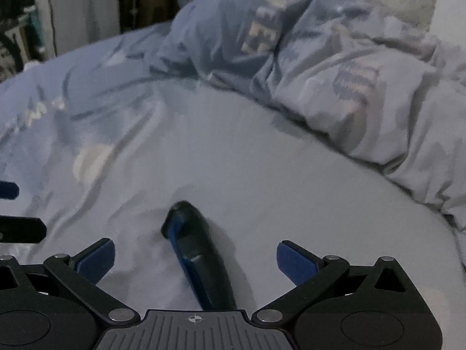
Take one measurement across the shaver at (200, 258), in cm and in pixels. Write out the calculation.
Physical size: about 4.2 cm
Edge pixels: (182, 268), (216, 250)
Size in pixels = sqrt((216 - 182)^2 + (268 - 250)^2) = 38 px
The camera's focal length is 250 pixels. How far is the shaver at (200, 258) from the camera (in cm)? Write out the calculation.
Depth = focal length * physical size / size in pixels = 250 * 4.2 / 38 = 27.6 cm
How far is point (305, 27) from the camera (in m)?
0.473
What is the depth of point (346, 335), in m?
0.043
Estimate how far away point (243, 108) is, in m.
0.487
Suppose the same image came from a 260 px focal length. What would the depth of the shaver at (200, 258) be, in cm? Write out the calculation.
Depth = focal length * physical size / size in pixels = 260 * 4.2 / 38 = 28.7 cm
